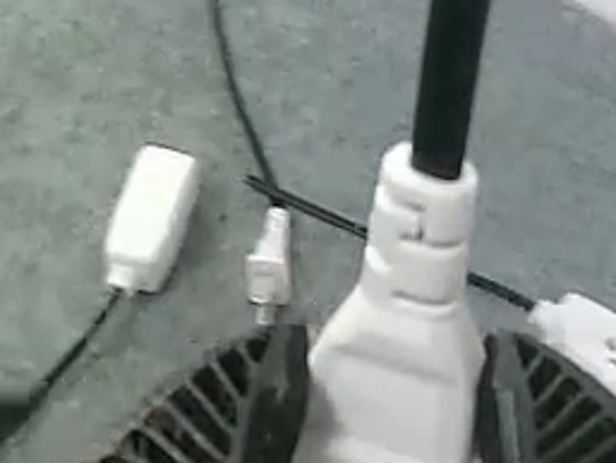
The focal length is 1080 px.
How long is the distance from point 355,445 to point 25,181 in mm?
338

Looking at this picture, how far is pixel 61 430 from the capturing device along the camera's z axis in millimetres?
394

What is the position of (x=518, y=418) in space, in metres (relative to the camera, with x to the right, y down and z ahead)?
(0.022, 0.019, 0.111)

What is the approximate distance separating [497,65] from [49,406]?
25.6 centimetres

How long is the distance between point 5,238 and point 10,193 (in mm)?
21

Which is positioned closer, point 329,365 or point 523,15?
point 329,365

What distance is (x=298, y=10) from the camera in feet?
1.698

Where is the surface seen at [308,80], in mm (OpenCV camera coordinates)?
(0, -69, 494)

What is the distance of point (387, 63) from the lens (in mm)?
506

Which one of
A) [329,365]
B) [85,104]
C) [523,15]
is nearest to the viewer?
[329,365]

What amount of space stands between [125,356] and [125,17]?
168 mm

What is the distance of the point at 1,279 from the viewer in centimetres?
42.2

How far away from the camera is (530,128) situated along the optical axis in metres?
0.496

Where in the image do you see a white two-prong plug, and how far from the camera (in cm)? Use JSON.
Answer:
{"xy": [403, 353], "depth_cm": 12.7}

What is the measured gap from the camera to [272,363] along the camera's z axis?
0.121 metres

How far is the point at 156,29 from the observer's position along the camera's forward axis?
1.635ft

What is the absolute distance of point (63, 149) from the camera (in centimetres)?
45.7

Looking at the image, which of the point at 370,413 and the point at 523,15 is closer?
the point at 370,413
